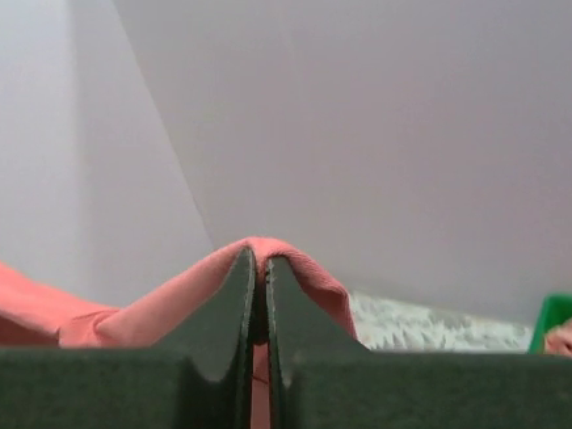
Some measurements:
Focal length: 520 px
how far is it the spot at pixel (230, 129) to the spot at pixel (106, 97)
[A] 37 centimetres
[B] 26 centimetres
[B] 26 centimetres
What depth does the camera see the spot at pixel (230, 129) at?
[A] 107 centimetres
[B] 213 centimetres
[A] 107 centimetres
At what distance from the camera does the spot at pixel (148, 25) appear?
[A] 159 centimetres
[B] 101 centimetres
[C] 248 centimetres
[B] 101 centimetres
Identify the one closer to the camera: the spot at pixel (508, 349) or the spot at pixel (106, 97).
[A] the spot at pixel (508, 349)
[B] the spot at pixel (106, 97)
[A] the spot at pixel (508, 349)
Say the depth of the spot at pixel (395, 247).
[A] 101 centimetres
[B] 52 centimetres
[A] 101 centimetres
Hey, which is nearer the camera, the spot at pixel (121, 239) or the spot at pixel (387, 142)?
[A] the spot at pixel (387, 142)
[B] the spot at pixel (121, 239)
[A] the spot at pixel (387, 142)
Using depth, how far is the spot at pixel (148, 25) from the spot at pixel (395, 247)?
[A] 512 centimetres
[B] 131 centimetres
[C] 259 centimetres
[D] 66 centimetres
[D] 66 centimetres
